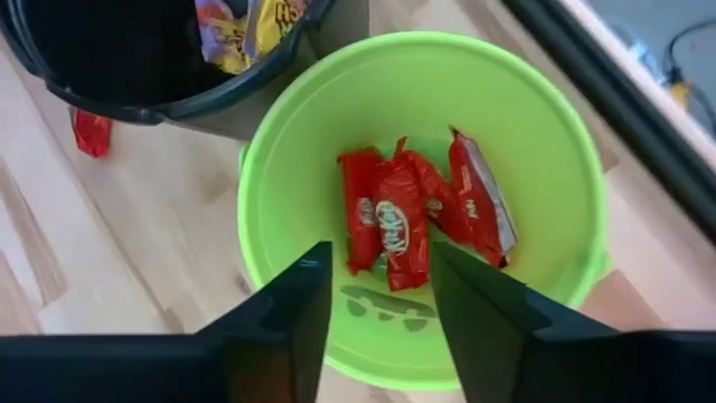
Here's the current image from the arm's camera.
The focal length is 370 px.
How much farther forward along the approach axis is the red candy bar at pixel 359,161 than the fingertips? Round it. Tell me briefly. Something like 14 centimetres.
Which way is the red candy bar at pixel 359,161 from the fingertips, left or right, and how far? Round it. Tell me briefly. 1 centimetre left or so.
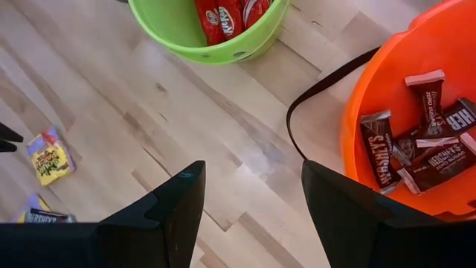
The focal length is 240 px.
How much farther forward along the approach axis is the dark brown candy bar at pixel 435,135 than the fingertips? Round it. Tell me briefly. Something like 12 centimetres.
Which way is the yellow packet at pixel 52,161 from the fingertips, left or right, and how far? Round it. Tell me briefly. 31 centimetres left or so.
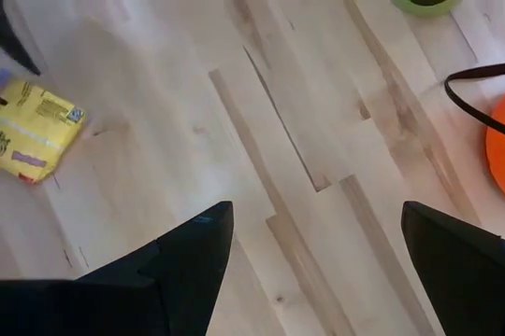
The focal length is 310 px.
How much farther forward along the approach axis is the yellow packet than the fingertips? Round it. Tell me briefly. Something like 17 centimetres.
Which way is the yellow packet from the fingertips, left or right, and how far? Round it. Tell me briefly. 24 centimetres left or so.
